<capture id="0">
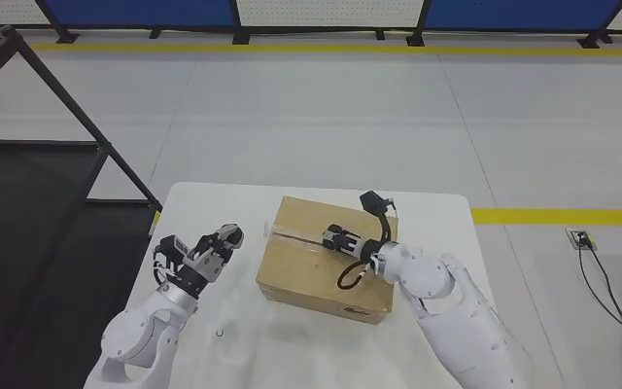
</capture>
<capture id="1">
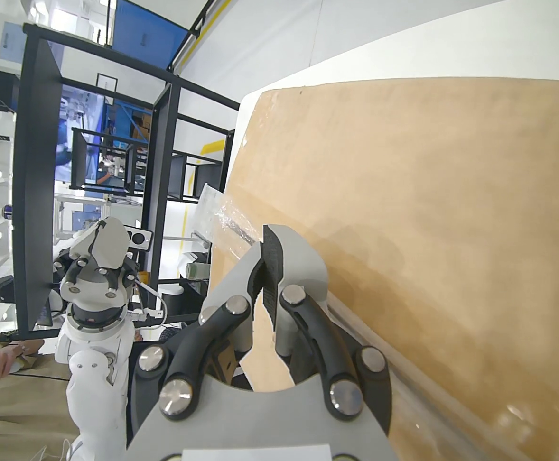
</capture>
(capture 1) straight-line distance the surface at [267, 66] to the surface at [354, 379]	1.943 meters
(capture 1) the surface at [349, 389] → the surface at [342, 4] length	1.632 meters
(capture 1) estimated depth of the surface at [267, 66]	1.594 meters
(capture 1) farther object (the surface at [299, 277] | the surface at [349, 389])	the surface at [299, 277]
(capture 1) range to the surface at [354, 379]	0.066 meters
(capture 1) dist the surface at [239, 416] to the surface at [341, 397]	0.028 meters
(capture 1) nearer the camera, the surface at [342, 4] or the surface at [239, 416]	the surface at [239, 416]
